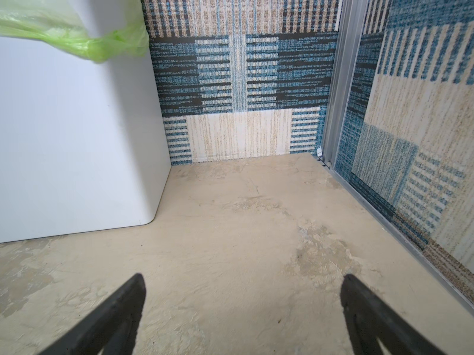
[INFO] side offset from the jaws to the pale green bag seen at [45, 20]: 6.9 inches left
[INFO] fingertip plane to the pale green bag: 6.3 inches
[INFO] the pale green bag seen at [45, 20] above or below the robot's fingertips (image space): Above
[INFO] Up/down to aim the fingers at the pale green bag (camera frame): Up
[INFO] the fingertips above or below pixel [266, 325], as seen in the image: Above
